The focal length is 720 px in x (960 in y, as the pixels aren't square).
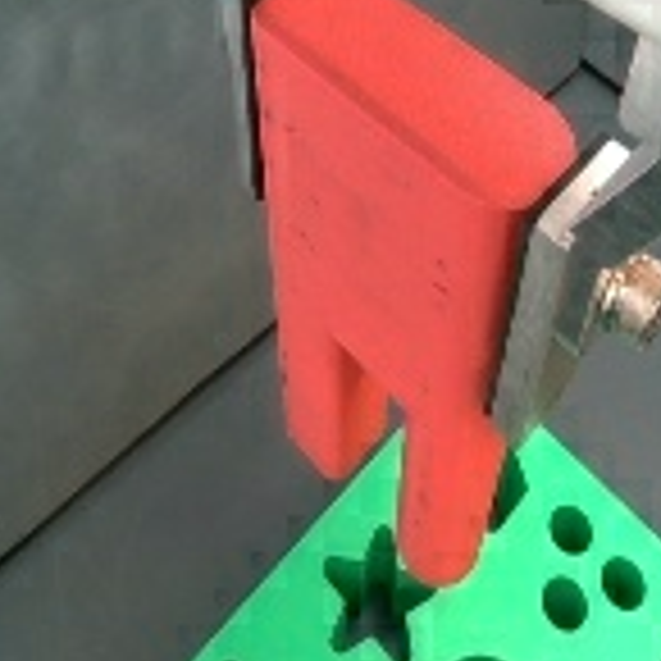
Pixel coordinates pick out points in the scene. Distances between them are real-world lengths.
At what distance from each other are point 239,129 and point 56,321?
297 millimetres

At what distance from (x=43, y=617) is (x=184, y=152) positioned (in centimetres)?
22.3

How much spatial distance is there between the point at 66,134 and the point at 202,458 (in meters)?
0.16

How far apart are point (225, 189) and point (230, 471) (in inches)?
5.39

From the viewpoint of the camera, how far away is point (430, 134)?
0.398ft

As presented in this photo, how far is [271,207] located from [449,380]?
0.167ft

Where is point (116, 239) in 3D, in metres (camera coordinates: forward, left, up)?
(0.436, 0.128, 0.040)

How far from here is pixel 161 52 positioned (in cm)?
43.9

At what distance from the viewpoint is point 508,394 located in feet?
0.45

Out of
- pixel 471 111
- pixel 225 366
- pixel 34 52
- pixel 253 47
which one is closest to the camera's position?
pixel 471 111

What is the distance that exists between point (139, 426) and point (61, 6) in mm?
186

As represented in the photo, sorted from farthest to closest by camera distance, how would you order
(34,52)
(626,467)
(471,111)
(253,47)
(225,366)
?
(225,366), (626,467), (34,52), (253,47), (471,111)

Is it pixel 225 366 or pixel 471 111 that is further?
pixel 225 366

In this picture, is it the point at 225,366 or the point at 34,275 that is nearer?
the point at 34,275

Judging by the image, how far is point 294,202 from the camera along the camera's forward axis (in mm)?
156

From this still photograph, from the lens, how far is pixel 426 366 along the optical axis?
145 mm

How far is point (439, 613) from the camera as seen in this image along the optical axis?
33.6cm

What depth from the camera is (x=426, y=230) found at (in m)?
0.13

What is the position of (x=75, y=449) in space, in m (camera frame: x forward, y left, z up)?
(0.427, 0.153, -0.054)

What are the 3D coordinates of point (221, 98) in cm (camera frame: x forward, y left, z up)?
(46.1, 6.9, 10.9)

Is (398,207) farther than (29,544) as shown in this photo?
No

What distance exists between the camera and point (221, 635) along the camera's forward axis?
333 mm

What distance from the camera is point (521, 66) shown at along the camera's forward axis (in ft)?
2.09
